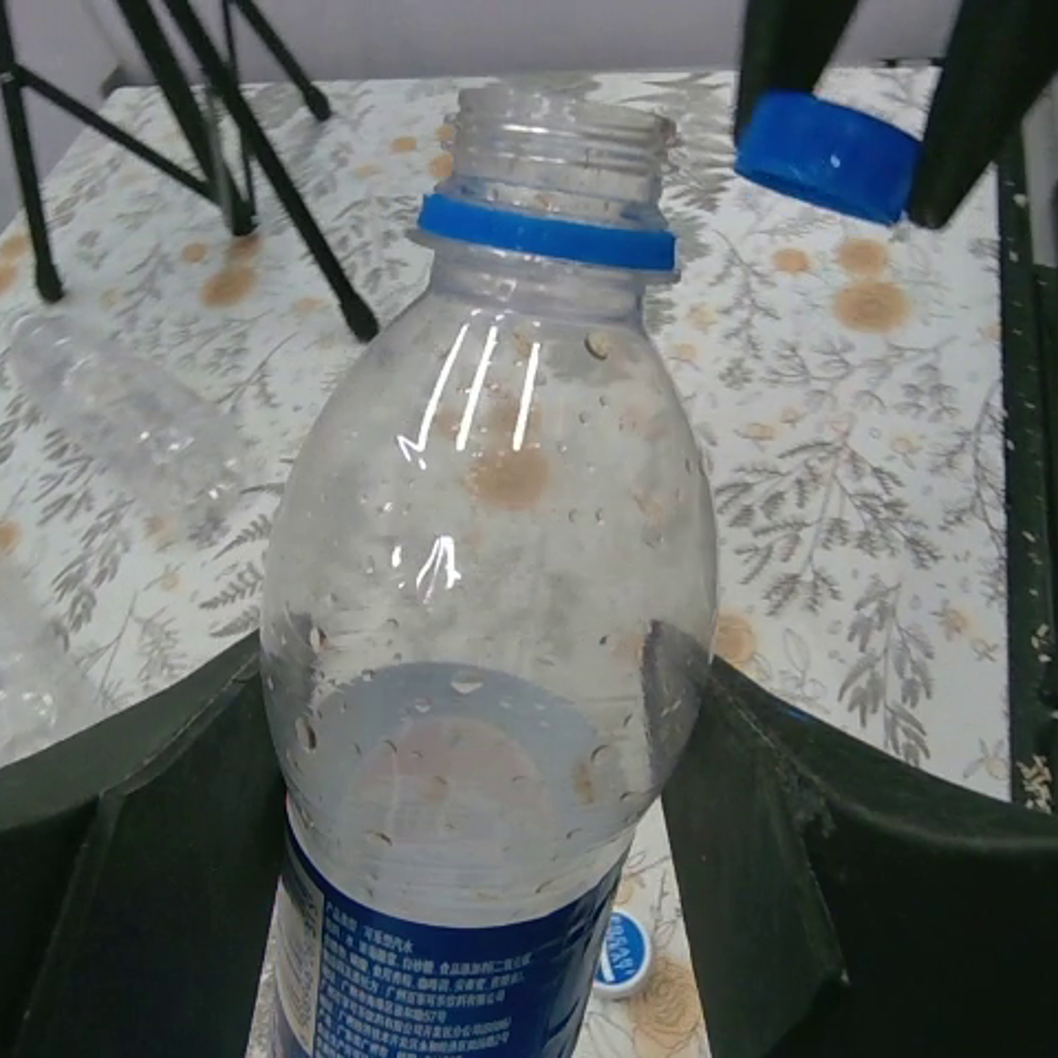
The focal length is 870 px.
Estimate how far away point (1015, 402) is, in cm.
42.6
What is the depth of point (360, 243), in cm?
58.2
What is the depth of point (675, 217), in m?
0.539
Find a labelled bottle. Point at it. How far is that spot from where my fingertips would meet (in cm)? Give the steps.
Where the fingertips would meet: at (479, 642), depth: about 14.9 cm
Labelled bottle: at (483, 662), depth: about 9.4 cm
Ahead = object depth - fingertip depth = 9.4 - 14.9 = -5.5 cm
Right of the fingertips: about 0.1 cm
Down from the fingertips: about -0.4 cm
Straight-line distance = sqrt(ahead^2 + right^2 + down^2) = sqrt((-5.5)^2 + 0.1^2 + (-0.4)^2) = 5.5 cm
